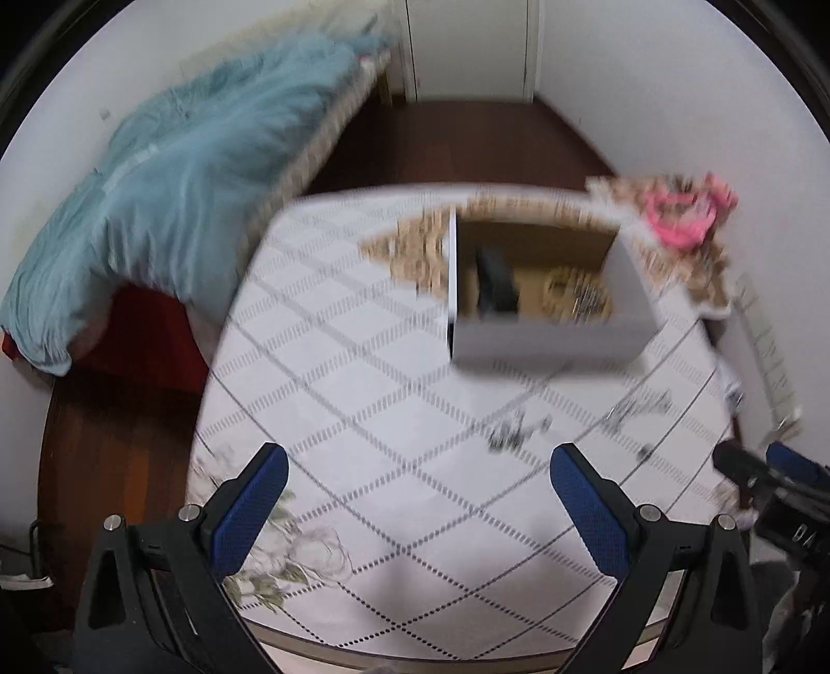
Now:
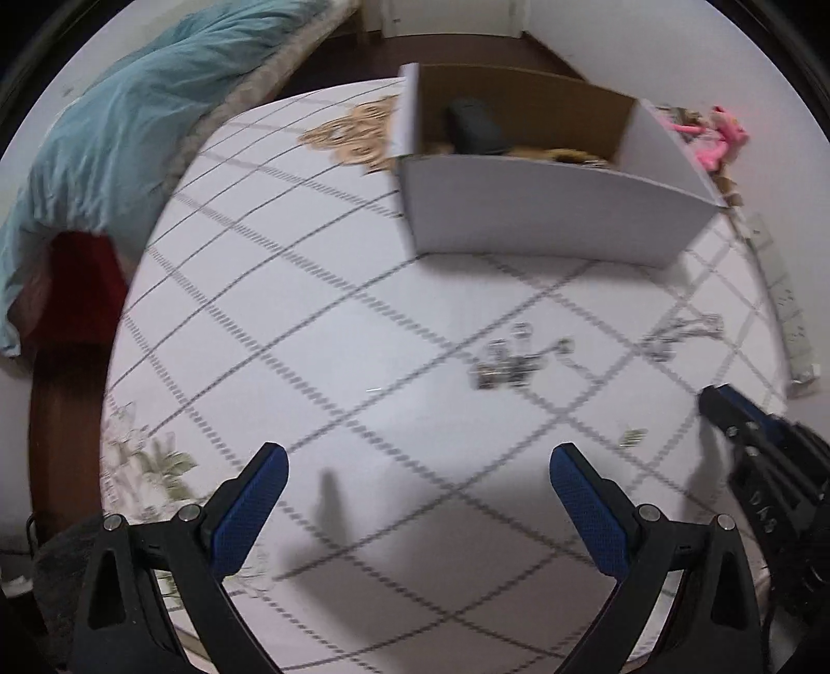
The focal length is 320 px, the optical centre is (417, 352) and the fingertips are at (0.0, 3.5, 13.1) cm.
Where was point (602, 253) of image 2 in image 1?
[580, 357]
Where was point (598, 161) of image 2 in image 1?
[584, 277]
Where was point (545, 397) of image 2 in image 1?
[534, 456]
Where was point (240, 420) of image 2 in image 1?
[332, 466]
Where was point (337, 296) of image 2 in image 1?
[399, 386]
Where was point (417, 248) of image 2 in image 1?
[453, 357]
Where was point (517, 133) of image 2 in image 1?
[526, 259]
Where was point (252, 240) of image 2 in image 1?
[328, 334]
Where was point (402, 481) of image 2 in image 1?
[443, 509]
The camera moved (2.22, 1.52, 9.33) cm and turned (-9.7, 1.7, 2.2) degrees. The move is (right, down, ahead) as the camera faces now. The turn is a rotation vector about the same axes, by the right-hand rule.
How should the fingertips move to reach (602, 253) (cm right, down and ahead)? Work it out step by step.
Same point in image 1: (580, 357)
Lens distortion: too large to triangulate
Depth ~ 16.2 cm
Right of the camera ~ 11.2 cm
Down from the camera ~ -5.9 cm
From the fingertips = (right, down, depth) - fingertips = (11.2, -5.9, 16.2) - (0.0, 3.5, 13.1) = (11.2, -9.4, 3.1) cm
If I closed now, would that point be between the fingertips? no
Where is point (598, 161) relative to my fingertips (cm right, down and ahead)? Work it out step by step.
Same point in image 1: (584, 277)
Lens distortion: too large to triangulate
Depth ~ 19.0 cm
Right of the camera ~ 14.5 cm
Down from the camera ~ -15.2 cm
From the fingertips = (right, down, depth) - fingertips = (14.5, -15.2, 19.0) - (0.0, 3.5, 13.1) = (14.5, -18.7, 5.9) cm
If I closed now, would that point be between the fingertips? no
